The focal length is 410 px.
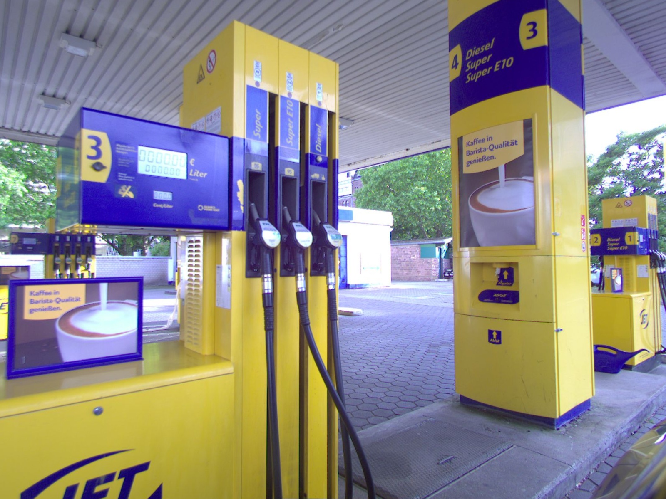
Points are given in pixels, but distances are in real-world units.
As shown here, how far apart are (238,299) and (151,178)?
15920 mm

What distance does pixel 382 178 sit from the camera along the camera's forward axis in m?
40.1

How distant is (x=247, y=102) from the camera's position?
66.4 inches

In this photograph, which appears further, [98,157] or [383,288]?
[383,288]

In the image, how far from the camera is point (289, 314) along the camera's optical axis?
396 inches

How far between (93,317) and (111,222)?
7.08m

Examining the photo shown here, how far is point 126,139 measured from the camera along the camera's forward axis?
45.9 inches

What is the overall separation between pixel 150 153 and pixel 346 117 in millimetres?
948

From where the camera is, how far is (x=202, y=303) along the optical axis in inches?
336

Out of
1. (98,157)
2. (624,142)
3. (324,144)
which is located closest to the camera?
(98,157)

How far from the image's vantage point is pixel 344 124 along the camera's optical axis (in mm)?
1790

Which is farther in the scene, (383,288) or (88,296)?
(383,288)

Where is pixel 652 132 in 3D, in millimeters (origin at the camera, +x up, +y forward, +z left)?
(6004, 22927, -16929)

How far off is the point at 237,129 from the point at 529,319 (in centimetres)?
1174

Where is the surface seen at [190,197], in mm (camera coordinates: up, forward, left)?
(158, 1276, 451)

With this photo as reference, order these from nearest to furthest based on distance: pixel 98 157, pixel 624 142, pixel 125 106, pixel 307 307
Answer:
1. pixel 125 106
2. pixel 98 157
3. pixel 307 307
4. pixel 624 142

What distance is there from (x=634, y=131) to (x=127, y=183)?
28900 mm

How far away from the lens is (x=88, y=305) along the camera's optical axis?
7.62 m

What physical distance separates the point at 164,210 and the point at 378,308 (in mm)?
11789

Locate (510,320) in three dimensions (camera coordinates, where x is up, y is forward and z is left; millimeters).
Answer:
(-1783, 11127, -4642)

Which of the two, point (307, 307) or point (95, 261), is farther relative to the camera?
point (307, 307)

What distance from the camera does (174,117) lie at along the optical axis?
1.28 m

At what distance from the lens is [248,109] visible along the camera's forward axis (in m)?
1.99
